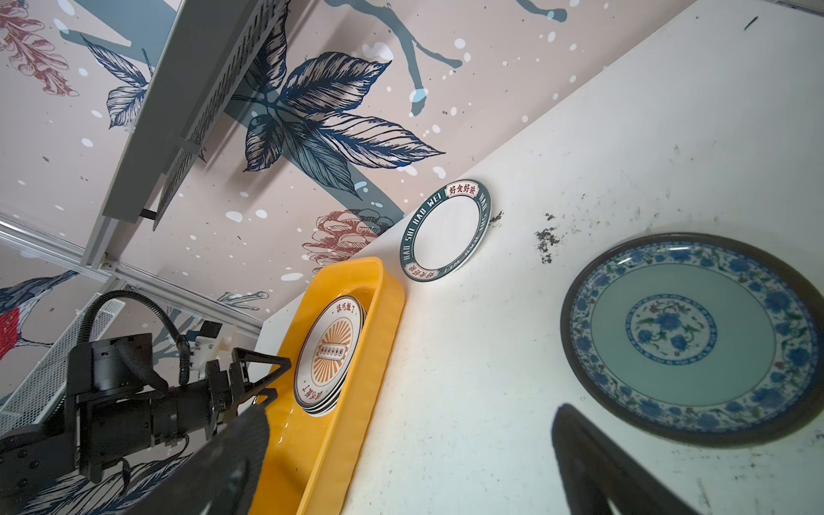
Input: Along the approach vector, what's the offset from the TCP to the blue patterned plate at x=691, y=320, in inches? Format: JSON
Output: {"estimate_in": 4.4}
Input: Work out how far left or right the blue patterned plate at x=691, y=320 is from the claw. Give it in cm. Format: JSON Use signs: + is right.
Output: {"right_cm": 21.8}
